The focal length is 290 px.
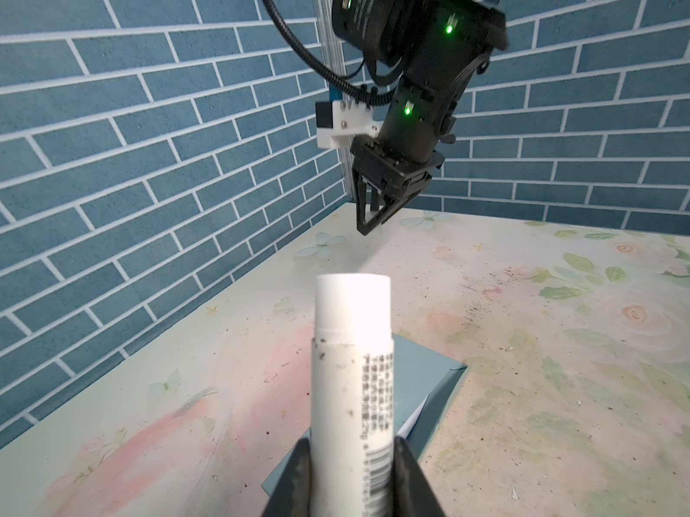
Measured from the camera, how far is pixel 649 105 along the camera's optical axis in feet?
1.49

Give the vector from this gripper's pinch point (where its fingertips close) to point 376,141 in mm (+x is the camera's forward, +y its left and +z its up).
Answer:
(218, -31, 168)

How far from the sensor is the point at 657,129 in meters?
0.46

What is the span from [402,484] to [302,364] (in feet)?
1.08

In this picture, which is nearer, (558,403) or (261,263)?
(558,403)

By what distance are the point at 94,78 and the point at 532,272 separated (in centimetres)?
66.4

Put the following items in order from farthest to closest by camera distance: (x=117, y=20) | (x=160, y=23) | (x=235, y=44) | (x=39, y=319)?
(x=235, y=44), (x=160, y=23), (x=117, y=20), (x=39, y=319)

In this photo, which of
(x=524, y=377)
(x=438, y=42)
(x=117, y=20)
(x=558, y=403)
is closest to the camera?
(x=438, y=42)

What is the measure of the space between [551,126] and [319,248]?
0.48 meters

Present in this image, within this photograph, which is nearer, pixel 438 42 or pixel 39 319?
pixel 438 42

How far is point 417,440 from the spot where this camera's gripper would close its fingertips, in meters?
0.22

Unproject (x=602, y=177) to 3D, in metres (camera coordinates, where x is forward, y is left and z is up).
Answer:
(0.526, -0.461, 0.133)

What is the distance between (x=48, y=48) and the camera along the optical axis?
0.37 meters

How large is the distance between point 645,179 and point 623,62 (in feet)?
0.58

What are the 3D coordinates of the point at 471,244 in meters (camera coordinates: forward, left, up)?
(0.534, -0.232, 0.021)

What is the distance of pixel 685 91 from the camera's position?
42.9 centimetres

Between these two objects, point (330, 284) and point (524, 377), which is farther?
point (524, 377)

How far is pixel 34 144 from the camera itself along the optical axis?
0.37 m

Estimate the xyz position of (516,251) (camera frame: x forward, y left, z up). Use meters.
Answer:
(0.492, -0.293, 0.008)

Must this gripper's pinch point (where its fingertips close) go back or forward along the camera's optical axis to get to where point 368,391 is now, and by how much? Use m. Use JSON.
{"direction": "back", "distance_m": 0.018}

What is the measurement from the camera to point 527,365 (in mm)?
313

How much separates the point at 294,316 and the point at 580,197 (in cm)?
57.4

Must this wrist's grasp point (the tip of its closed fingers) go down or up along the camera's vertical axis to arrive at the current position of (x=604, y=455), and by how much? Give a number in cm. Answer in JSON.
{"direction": "down", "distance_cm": 9.8}

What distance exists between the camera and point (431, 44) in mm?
247

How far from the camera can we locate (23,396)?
0.39 m

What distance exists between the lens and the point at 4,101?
1.150ft

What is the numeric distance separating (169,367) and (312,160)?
0.52 metres
